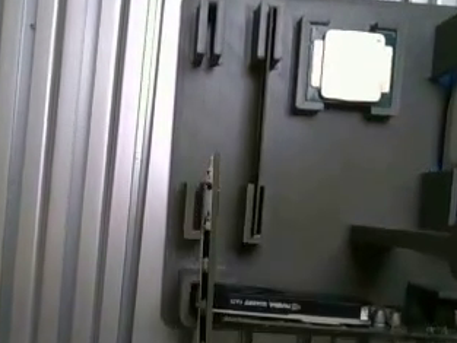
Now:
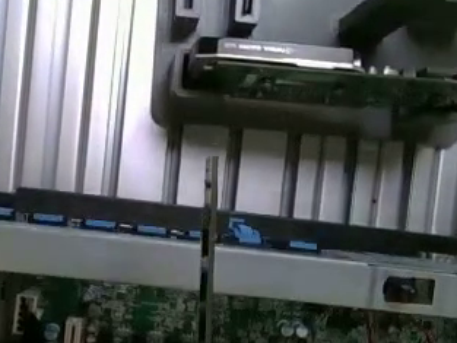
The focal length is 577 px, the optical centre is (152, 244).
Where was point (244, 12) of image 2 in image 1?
[252, 233]
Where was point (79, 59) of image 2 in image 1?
[89, 266]
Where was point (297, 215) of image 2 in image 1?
out of view
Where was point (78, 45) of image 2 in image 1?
[88, 253]
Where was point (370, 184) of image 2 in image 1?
out of view
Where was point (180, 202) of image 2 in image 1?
out of view
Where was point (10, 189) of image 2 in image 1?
out of view
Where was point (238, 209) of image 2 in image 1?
out of view
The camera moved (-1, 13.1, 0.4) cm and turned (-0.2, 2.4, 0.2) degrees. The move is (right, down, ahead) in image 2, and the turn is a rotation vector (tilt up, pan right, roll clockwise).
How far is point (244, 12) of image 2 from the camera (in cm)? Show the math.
In image 1: (252, 233)
Lens distortion: small
With the camera's turn undone = (252, 233) rotated by (0.2, -2.4, -0.2) degrees = (227, 231)
Disparity in y = 231 - 12 = 219 px
Pixels from centre = 231 - 244 = -13 px
Depth = (focal length * move down - pixels from centre * move ahead) / disparity = (577 * 13.1 - (-13) * 0.4) / 219 = (7558.7 - (-5.2)) / 219 = 7563.9 / 219 = 34.5 cm
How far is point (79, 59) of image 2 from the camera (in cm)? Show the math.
In image 1: (89, 266)
Lens distortion: small
With the camera's turn undone = (89, 266) rotated by (0.2, -2.4, -0.2) degrees = (64, 264)
Disparity in y = 264 - 59 = 205 px
Pixels from centre = 264 - 244 = 20 px
Depth = (focal length * move down - pixels from centre * move ahead) / disparity = (577 * 13.1 - 20 * 0.4) / 205 = (7558.7 - 8) / 205 = 7550.7 / 205 = 36.8 cm
